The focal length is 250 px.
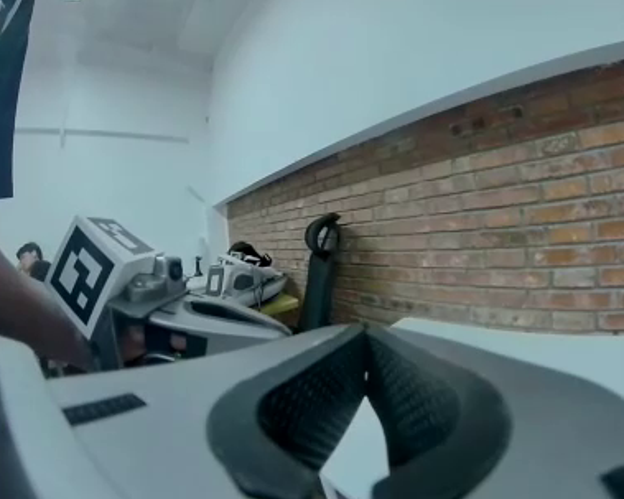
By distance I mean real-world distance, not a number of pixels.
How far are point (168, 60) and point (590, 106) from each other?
3314 millimetres

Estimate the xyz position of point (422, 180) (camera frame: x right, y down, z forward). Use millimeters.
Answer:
(355, -224, 737)

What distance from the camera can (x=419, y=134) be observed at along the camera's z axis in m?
0.714

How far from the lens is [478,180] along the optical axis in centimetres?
58.1

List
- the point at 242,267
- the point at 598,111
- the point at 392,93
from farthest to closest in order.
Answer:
1. the point at 242,267
2. the point at 392,93
3. the point at 598,111

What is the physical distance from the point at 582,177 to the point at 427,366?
678mm

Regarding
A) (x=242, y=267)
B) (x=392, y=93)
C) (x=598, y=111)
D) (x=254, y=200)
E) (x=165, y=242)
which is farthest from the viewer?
(x=165, y=242)

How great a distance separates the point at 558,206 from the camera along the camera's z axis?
41.2 cm

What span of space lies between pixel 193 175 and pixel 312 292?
2004 mm

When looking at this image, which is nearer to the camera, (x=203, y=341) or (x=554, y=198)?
(x=203, y=341)

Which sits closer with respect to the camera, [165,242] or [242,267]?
[242,267]

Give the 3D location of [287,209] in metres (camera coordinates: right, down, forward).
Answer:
(-0.148, -0.228, 1.482)

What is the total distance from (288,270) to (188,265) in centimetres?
132.3

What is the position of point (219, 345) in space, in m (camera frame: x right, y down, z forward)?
(-0.066, 0.067, 0.180)

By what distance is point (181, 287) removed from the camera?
23.1cm

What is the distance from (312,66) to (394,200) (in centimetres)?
70.4

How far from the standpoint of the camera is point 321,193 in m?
1.193

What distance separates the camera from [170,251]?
2.299m

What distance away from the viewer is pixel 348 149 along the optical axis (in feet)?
3.299

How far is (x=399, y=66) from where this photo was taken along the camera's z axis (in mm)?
590

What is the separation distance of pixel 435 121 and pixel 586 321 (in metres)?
0.740

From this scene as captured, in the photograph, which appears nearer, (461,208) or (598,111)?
(598,111)

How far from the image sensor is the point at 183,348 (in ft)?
0.574
